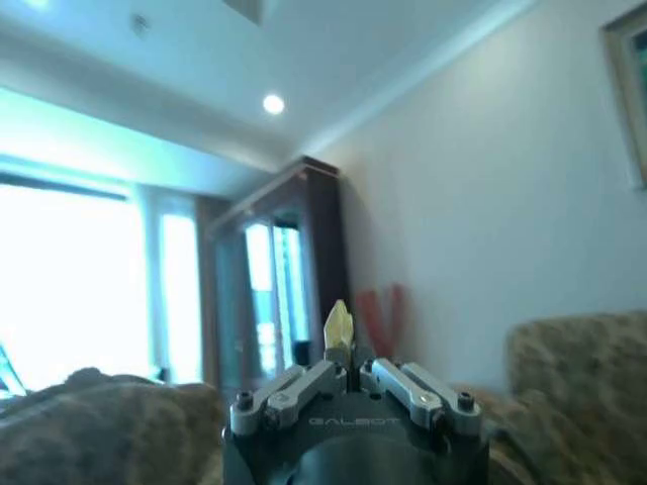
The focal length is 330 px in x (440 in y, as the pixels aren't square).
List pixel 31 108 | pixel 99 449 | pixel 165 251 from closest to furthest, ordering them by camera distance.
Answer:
1. pixel 99 449
2. pixel 31 108
3. pixel 165 251

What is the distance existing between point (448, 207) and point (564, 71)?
32.79 inches

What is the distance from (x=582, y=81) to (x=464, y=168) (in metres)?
0.679

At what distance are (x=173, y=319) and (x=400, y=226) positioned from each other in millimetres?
2385

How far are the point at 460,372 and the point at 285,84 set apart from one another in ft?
6.585

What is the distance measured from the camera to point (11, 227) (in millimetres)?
2682

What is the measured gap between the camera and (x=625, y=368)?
1338 millimetres

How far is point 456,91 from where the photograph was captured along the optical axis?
221.7 centimetres

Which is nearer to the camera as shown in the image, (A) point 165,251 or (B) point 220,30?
(B) point 220,30

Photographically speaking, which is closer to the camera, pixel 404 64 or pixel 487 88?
pixel 487 88

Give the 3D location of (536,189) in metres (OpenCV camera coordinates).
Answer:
(1.200, -0.243, 1.871)

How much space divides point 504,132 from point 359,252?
122.1 centimetres

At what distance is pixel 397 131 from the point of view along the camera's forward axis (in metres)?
2.522

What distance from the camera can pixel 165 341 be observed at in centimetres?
323.4

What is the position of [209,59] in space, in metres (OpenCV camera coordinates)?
(-0.800, -0.958, 2.237)

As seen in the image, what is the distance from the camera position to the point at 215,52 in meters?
2.199

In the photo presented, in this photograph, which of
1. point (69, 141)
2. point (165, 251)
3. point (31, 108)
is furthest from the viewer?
point (165, 251)

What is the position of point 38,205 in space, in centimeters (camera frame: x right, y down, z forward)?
(-249.3, -26.0, 282.1)

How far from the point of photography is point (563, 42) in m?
1.816

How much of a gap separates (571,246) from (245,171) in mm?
2607

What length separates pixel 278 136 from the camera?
126.17 inches

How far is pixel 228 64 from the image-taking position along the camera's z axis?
7.570ft
